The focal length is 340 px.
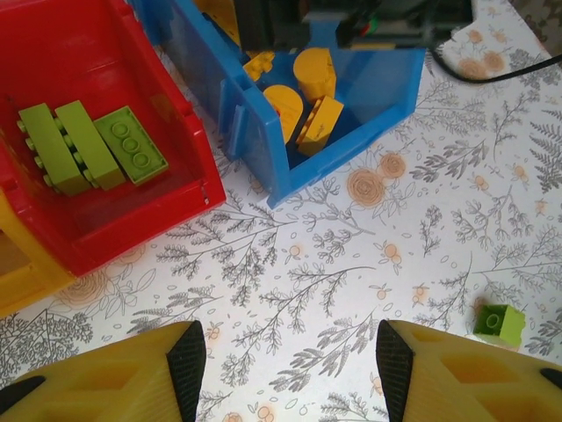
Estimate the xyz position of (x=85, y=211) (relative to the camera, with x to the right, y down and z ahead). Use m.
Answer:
(-0.159, 0.000, 0.271)

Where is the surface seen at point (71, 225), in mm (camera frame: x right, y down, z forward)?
(-155, 10, 247)

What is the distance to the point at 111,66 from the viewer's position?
30.3 cm

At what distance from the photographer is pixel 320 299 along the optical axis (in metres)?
0.298

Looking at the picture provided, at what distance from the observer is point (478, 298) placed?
0.332 metres

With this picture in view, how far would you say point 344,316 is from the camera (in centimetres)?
29.9

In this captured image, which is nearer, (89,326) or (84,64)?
(89,326)

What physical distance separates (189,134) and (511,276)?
341 millimetres

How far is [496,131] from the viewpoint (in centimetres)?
39.3

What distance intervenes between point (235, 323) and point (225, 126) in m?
0.158

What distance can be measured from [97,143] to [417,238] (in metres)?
0.293

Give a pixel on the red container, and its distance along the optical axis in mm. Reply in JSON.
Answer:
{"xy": [167, 220], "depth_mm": 253}

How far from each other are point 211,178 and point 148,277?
9.6 centimetres

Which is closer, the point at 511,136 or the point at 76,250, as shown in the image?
the point at 76,250

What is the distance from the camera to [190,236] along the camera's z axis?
28.8 cm

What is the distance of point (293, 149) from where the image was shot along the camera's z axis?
324mm

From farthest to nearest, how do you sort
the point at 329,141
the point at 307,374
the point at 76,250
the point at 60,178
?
the point at 329,141, the point at 307,374, the point at 60,178, the point at 76,250

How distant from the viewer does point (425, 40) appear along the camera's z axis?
0.185 meters
